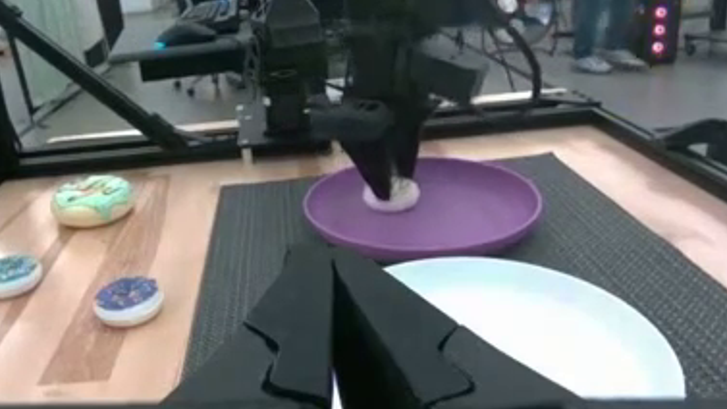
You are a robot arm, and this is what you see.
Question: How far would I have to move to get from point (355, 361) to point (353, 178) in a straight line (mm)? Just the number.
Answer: 536

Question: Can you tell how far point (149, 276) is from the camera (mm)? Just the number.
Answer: 491

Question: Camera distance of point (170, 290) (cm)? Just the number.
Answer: 47.1

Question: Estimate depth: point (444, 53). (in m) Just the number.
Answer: 0.502

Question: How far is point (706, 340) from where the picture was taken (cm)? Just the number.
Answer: 40.4

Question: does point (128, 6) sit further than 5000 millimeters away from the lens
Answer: no

